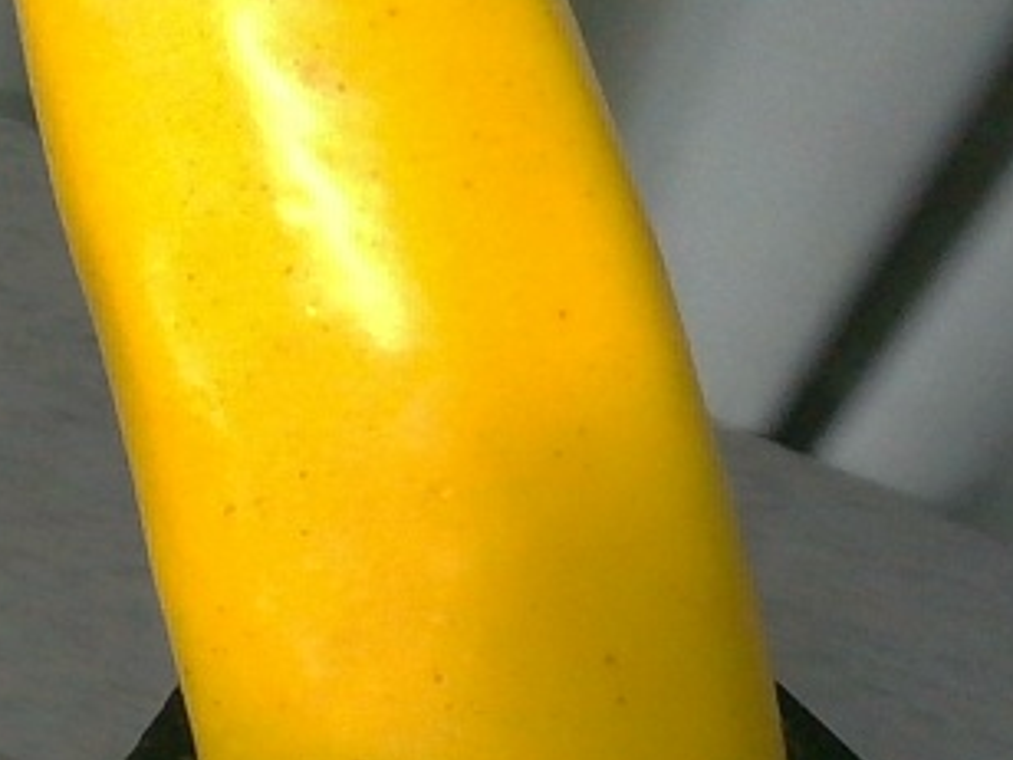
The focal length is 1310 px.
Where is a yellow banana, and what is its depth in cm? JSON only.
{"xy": [350, 320], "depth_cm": 7.1}
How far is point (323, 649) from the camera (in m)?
0.069
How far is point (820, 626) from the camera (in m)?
0.349
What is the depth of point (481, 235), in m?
0.072
